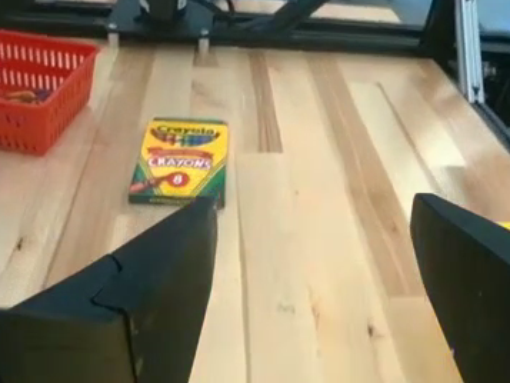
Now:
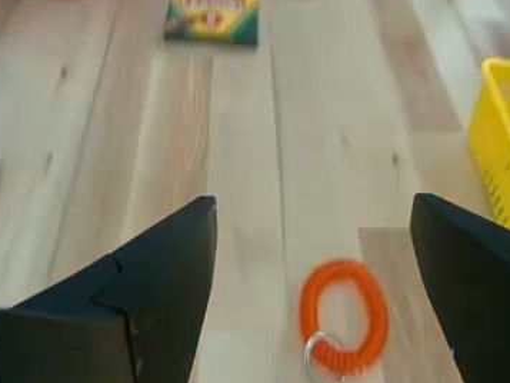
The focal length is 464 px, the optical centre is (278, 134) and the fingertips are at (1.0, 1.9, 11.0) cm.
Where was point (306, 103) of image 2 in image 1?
[274, 267]
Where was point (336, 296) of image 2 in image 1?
out of view
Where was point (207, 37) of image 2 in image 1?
[173, 199]
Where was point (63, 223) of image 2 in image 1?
out of view
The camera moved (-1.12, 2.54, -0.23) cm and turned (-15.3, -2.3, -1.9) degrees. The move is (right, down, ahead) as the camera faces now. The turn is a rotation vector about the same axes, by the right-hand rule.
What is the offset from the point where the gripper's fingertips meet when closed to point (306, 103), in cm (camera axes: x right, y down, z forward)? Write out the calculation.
Match in image 1: (274, 267)
Lens distortion: small
Corrected for the turn = (274, 267) rotated by (15.3, 2.3, 1.9) degrees = (290, 140)
Shift in y = 140 - 103 = 37 px
Pixels from centre = 140 - 134 = 6 px
Depth = (focal length * move down - pixels from centre * move ahead) / shift = (464 * 2.54 - 6 * (-0.23)) / 37 = (1178.56 - (-1.38)) / 37 = 1179.94 / 37 = 31.9 cm
Right of the camera = (x - centre x) * depth / focal length = (306 - 278) * 31.9 / 464 = 1.9 cm
Down from the camera = (y - centre y) * depth / focal length = (103 - 134) * 31.9 / 464 = -2.1 cm
From the fingertips = (right, down, depth) - fingertips = (1.9, -2.1, 31.9) - (1.0, 1.9, 11.0) = (0.9, -4.0, 20.9) cm
Between the fingers? no
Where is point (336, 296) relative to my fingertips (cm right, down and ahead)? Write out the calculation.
Match in image 1: out of view, so can't triangulate
Depth: about 24.0 cm
Right of the camera = (x - centre x) * depth / focal length = (336 - 278) * 24.0 / 464 = 3.0 cm
Down from the camera = (y - centre y) * depth / focal length = (296 - 134) * 24.0 / 464 = 8.4 cm
From the fingertips = (right, down, depth) - fingertips = (3.0, 8.4, 24.0) - (1.0, 1.9, 11.0) = (2.0, 6.5, 13.0) cm
Between the fingers? no
